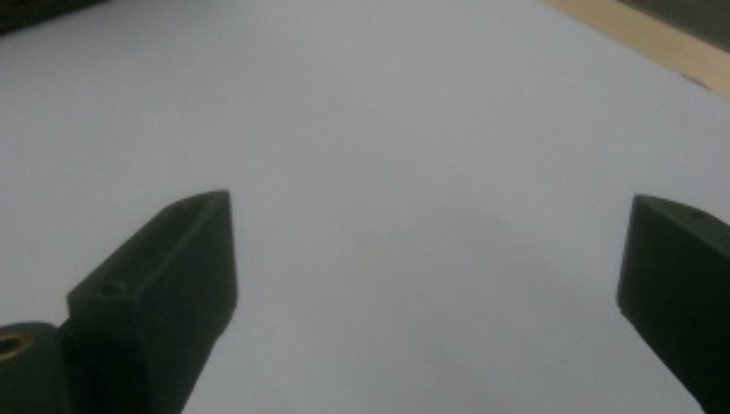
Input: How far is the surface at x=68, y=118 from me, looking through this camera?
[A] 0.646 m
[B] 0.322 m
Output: B
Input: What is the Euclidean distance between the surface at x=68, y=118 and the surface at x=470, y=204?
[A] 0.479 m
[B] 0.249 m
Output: B
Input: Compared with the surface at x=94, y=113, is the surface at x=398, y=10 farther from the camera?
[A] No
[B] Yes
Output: B
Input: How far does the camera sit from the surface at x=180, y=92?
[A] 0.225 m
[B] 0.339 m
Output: B
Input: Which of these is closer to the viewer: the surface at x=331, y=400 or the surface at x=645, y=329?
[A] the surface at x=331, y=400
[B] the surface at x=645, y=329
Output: B
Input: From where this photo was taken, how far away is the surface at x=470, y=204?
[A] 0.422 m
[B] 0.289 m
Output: B
